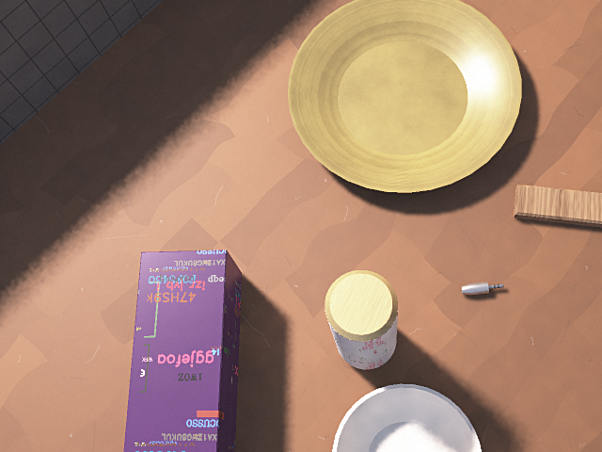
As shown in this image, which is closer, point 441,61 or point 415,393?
point 415,393

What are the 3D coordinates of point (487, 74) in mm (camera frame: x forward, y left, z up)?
(716, -183, 148)

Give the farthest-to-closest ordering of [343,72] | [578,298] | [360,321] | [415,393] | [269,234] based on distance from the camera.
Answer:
[343,72] > [269,234] > [578,298] > [415,393] > [360,321]

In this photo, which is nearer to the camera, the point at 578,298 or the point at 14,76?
the point at 578,298

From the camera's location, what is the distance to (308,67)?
734 mm

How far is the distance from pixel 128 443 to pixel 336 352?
19.3 cm

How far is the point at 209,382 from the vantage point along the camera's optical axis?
58.3 centimetres

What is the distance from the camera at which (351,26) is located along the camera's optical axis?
0.748 metres

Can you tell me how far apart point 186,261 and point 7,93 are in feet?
0.894

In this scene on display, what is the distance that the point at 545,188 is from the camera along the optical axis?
66.9 centimetres

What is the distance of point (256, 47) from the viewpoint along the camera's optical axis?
2.529 ft

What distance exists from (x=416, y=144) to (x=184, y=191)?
231 millimetres

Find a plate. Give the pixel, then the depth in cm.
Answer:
[404, 92], 72.8 cm

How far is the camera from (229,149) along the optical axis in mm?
733

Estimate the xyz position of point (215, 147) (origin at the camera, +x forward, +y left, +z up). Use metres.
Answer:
(0.735, 0.086, 0.079)

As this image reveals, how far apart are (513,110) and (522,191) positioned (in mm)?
79

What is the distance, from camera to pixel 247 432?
636 mm

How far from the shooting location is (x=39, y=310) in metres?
0.696
